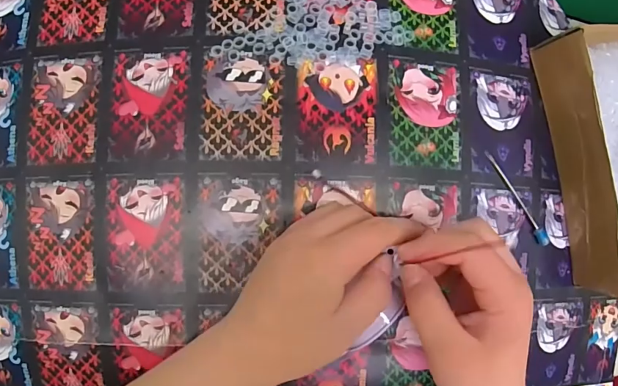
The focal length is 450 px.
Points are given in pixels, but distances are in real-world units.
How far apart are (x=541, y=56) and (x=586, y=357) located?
10.48 inches

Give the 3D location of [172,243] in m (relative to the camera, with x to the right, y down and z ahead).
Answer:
(-0.095, 0.034, 0.303)

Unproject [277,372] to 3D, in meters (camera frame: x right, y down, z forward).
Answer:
(-0.018, 0.102, 0.243)

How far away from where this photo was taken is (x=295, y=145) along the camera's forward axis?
0.314 m

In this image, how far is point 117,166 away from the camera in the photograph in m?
0.298

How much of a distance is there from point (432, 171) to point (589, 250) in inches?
5.69

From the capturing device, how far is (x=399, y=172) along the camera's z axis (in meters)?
0.320

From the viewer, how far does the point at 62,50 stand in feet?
0.958

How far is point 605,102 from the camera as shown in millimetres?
299

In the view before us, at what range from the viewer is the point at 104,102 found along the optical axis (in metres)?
0.298

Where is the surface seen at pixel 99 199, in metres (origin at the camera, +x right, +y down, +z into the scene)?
(-0.148, 0.001, 0.296)

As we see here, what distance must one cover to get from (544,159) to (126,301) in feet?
1.115

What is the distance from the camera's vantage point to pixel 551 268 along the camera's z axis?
333 millimetres

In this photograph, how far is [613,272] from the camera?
0.275 meters

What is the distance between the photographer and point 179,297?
0.301m
